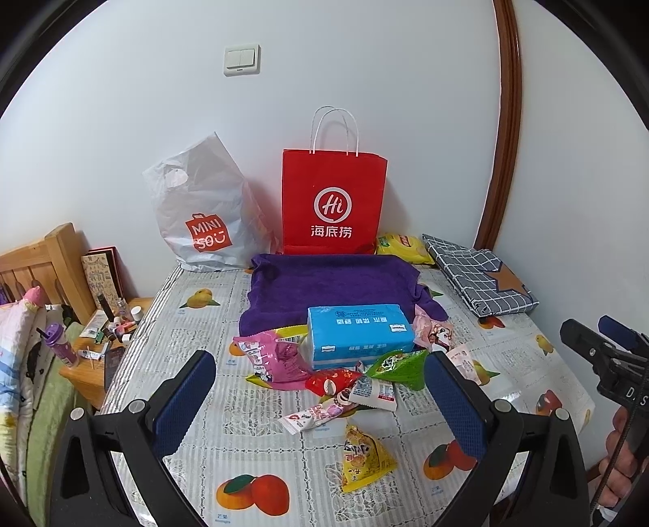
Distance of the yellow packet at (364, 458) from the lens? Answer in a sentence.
The distance from the camera to the yellow packet at (364, 458) is 206 millimetres.
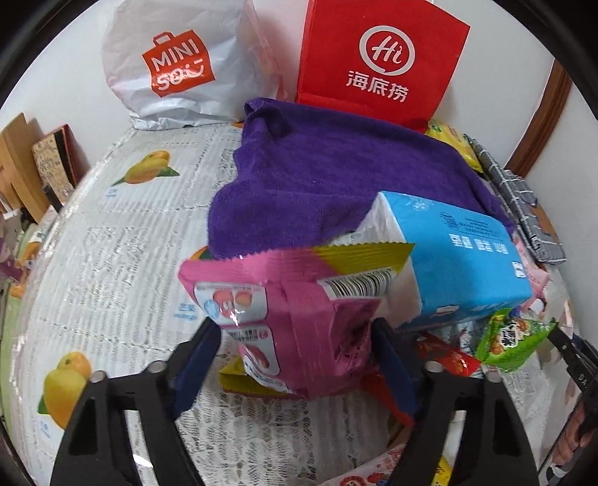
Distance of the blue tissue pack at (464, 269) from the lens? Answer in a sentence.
The distance from the camera to the blue tissue pack at (464, 269) is 110 millimetres.
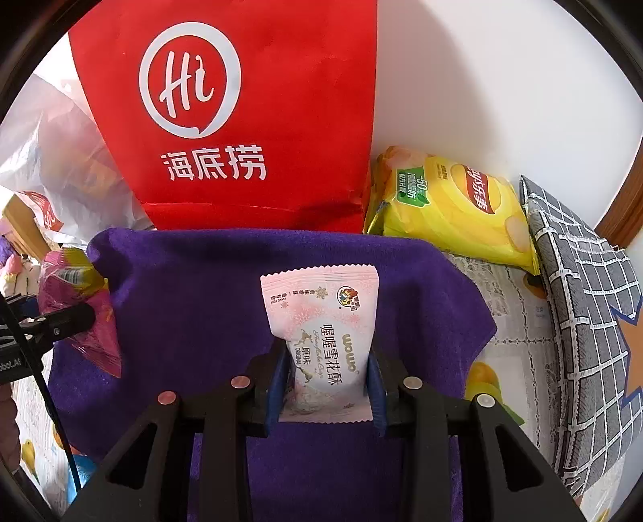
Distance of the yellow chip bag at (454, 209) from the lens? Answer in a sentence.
The distance from the camera to the yellow chip bag at (454, 209) is 183 millimetres.
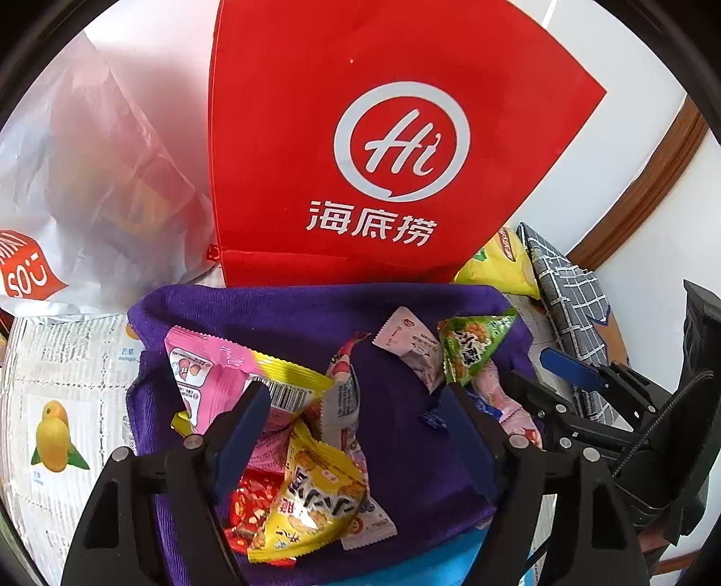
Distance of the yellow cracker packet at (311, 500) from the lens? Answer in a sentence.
The distance from the camera to the yellow cracker packet at (311, 500) is 106 millimetres.
